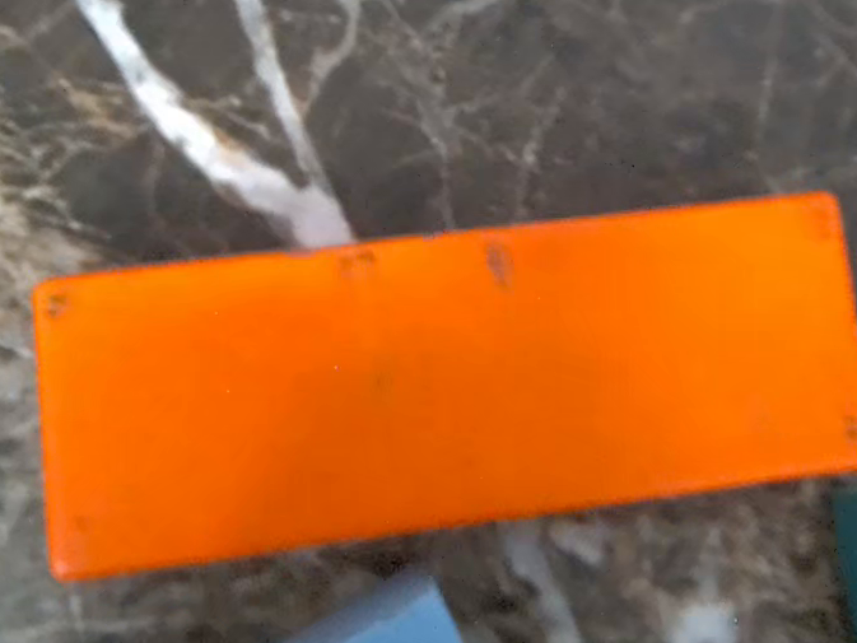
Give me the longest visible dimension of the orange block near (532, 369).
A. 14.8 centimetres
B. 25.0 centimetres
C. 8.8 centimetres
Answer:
C. 8.8 centimetres
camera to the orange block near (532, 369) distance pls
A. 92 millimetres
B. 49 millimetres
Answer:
A. 92 millimetres
